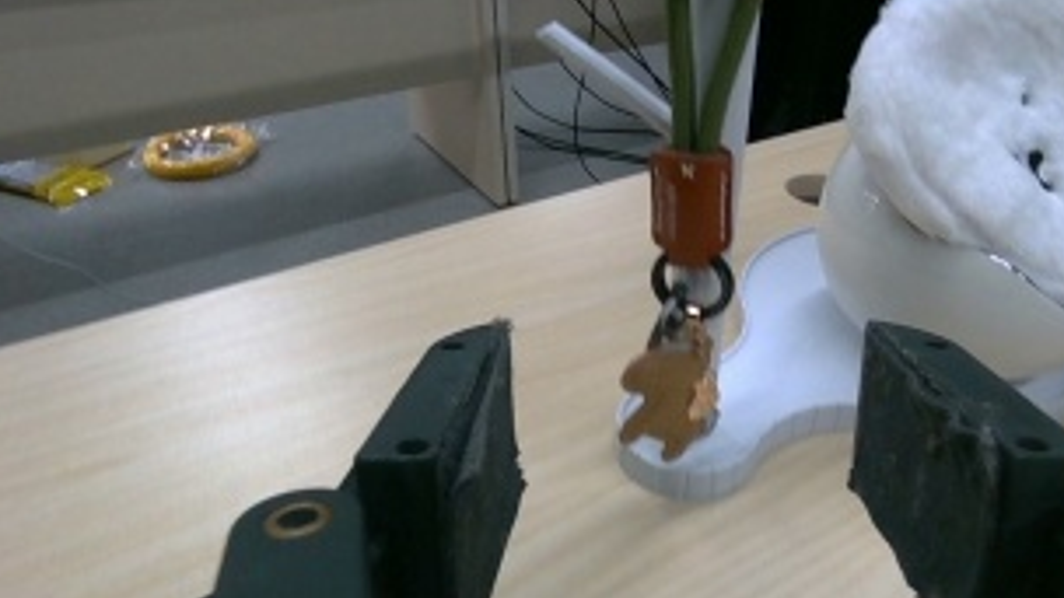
Question: Tap the plush @ (1027, 106) on its side farthest from the orange tag @ (691, 176). Does it scoot right or left as the camera sees it?
Answer: left

Question: Is it false that the plush @ (1027, 106) is bigger than the orange tag @ (691, 176) in real life?
Answer: no

Question: Shooting from very close at one fixed distance, which of the plush @ (1027, 106) or the orange tag @ (691, 176) would need fewer photos stitched together to cover all of it?
Answer: the orange tag

Question: If the picture were gradually cropped from its right side, which of the plush @ (1027, 106) or the orange tag @ (691, 176) would survive longer?
Answer: the orange tag

